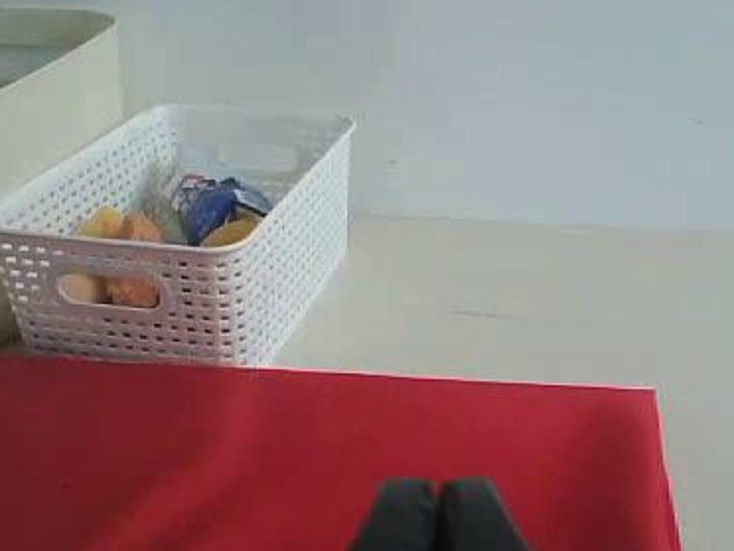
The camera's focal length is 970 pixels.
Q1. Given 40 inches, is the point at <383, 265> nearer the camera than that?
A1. yes

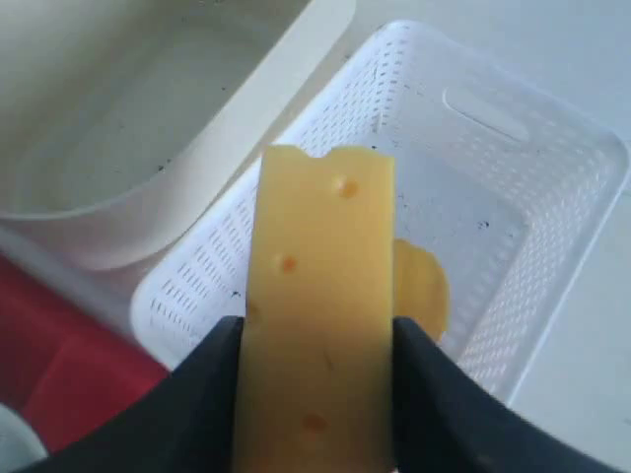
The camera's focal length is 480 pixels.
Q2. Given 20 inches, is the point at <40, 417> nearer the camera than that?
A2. yes

